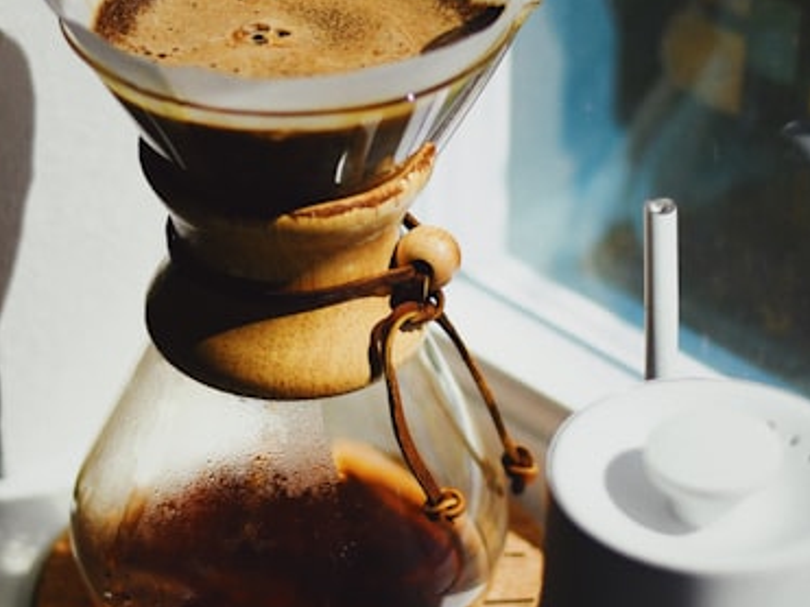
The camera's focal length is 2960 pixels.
> So how far away from us is the glass carafe at 295,287 in this picture? Give it in centimeters. Answer in JSON.
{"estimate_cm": 81.4}
> How far do you reckon the glass carafe at 295,287 is from the glass coffee carafe bulb at 291,533? Give it in centimeters. Answer in JSON.
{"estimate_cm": 9.9}
> Which is further off, the point at 649,505 or the glass coffee carafe bulb at 291,533? Answer in JSON.
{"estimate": "glass coffee carafe bulb at 291,533"}
